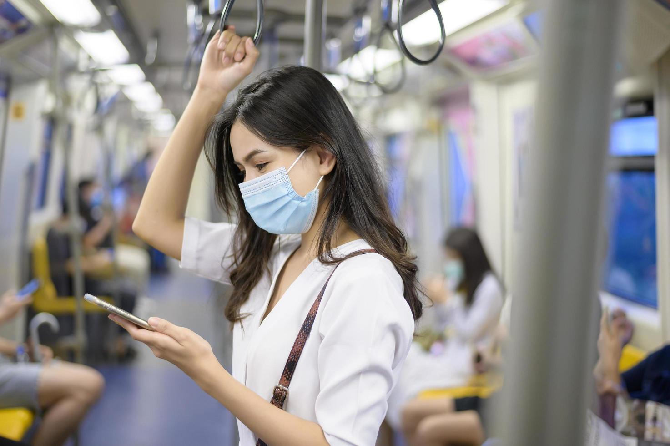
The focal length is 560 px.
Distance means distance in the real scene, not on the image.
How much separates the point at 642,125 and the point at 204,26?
2022 mm

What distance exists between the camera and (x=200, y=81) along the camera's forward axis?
4.60 feet

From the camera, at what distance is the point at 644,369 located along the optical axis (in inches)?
85.6

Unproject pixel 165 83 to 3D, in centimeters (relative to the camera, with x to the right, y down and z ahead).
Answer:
(-155, -127, 511)

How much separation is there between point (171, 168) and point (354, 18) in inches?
59.0

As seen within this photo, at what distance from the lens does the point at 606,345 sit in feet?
6.35

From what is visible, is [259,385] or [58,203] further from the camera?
[58,203]

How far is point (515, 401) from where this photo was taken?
1.78ft

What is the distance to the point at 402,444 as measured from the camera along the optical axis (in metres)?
3.62

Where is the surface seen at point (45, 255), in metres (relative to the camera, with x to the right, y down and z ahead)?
(-2.35, 0.26, 4.52)

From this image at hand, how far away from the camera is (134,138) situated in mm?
10562

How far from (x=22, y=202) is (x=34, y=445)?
1701mm

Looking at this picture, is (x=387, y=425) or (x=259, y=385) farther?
(x=387, y=425)

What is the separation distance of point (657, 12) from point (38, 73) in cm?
348

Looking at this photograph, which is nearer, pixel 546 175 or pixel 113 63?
pixel 546 175

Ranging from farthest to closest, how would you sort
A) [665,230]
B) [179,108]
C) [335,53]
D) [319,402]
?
[179,108] → [335,53] → [665,230] → [319,402]

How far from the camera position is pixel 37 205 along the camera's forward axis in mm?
5012

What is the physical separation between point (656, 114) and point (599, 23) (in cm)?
230

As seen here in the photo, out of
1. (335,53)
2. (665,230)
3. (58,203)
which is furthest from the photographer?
(58,203)

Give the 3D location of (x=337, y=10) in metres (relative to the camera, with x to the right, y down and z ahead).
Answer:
(0.01, -1.04, 2.72)

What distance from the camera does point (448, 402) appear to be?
2934 mm

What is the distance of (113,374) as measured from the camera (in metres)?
4.98

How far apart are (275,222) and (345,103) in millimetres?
325
